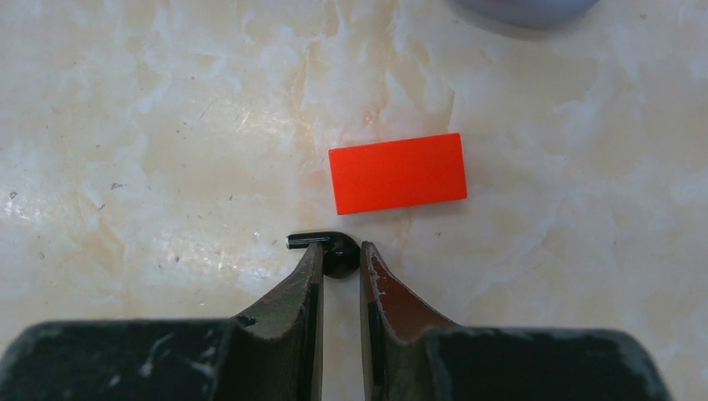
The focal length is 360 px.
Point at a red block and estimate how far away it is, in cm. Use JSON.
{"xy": [399, 173], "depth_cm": 13.6}
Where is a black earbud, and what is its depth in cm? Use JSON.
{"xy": [340, 261], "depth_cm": 14.8}
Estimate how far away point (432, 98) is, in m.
0.146
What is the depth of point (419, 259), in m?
0.152
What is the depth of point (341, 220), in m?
0.152
